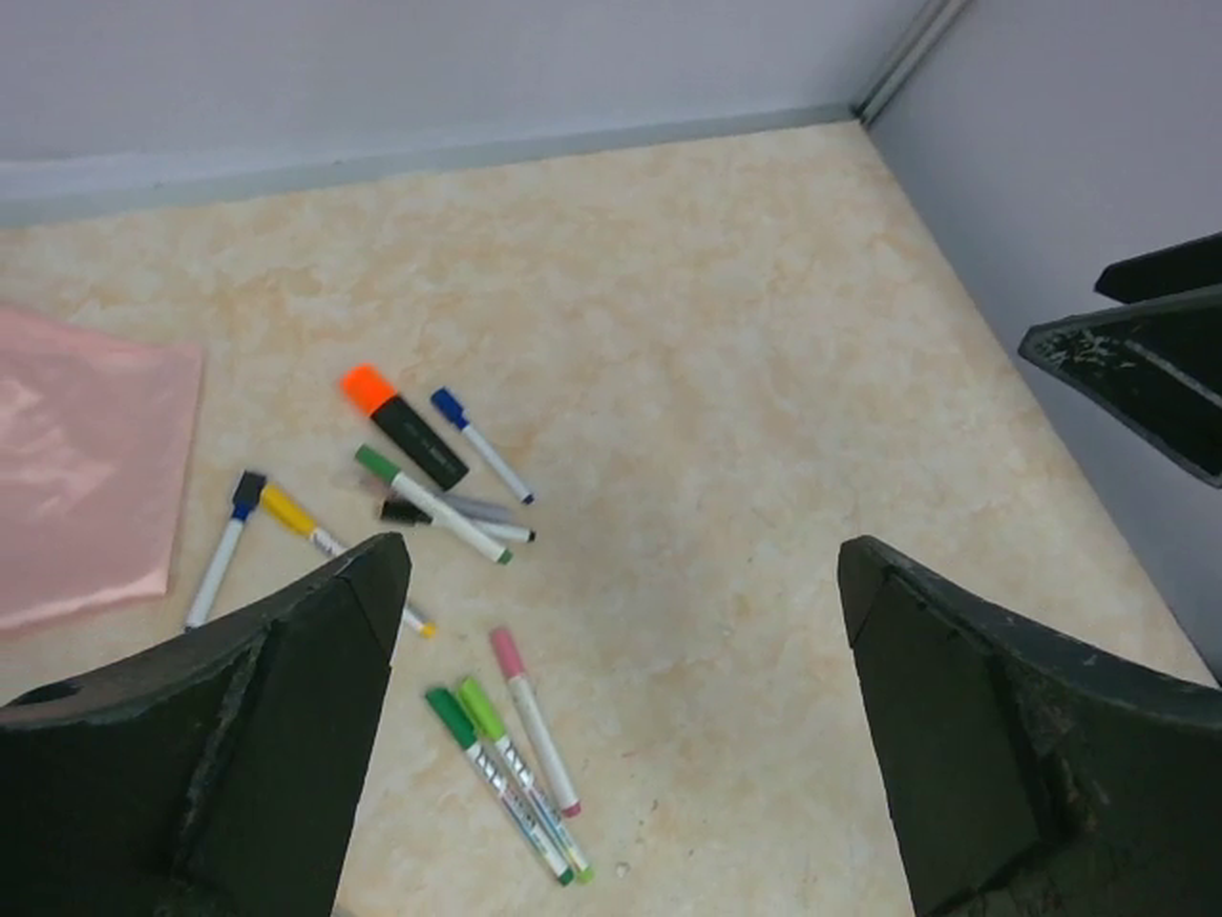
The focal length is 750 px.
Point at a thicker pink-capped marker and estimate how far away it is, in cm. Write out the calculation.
Pixel: (503, 640)
Edge pixels: (497, 628), (572, 816)
Apparent size = √((572 - 497)² + (816 - 628)²) = 202 px
True size ≈ 12.5 cm
Depth = focal length · true size / apparent size = 750 · 12.5 / 202 = 46.4 cm
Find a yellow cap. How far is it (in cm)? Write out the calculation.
Pixel: (273, 497)
Edge pixels: (264, 491), (311, 533)
Apparent size = √((311 - 264)² + (533 - 491)²) = 63 px
True size ≈ 4.0 cm
Depth = focal length · true size / apparent size = 750 · 4.0 / 63 = 47.6 cm
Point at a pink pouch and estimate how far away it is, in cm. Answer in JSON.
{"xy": [96, 405], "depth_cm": 45.6}
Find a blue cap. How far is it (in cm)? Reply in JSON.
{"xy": [443, 400], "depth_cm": 53.3}
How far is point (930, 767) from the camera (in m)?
0.105
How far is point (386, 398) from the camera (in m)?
0.516
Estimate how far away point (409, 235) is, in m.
0.589
